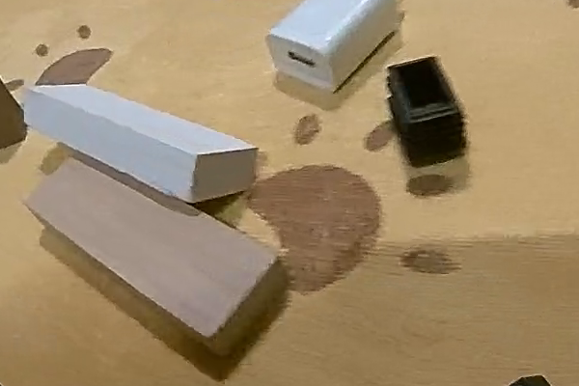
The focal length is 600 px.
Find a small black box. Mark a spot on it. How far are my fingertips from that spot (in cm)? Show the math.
Where the fingertips would meet: at (263, 375), depth ≈ 12.9 cm
Small black box: at (426, 110), depth ≈ 16.1 cm
Forward = object depth - fingertip depth = 16.1 - 12.9 = 3.2 cm
Right of the fingertips ≈ 4.5 cm
Down from the fingertips ≈ -6.4 cm
Total distance = √(forward² + right² + down²) = √(3.2² + 4.5² + (-6.4)²) = 8.5 cm
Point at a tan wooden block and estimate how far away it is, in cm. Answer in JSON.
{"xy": [160, 255], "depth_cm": 16.5}
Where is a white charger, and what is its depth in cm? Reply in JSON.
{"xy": [334, 33], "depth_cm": 19.5}
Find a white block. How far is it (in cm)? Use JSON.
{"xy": [141, 139], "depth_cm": 17.7}
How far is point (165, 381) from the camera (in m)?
0.157
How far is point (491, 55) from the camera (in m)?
0.199
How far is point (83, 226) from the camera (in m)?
0.179
